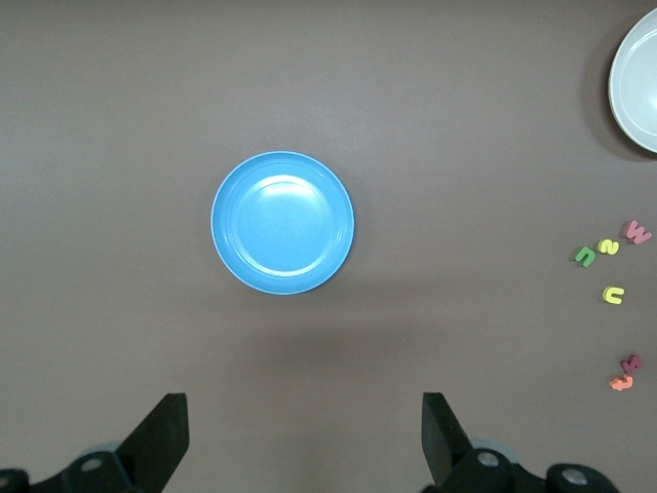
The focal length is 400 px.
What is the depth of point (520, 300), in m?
0.579
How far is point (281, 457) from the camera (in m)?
0.616
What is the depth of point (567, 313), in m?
0.581
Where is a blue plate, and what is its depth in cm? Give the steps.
Location: (281, 221)
Endpoints: (210, 222), (353, 222)
Apparent span = 353 - 210 = 143 px
Physical span: about 19.7 cm
Distance from the camera = focal length * physical span / apparent span = 400 * 19.7 / 143 = 55.1 cm
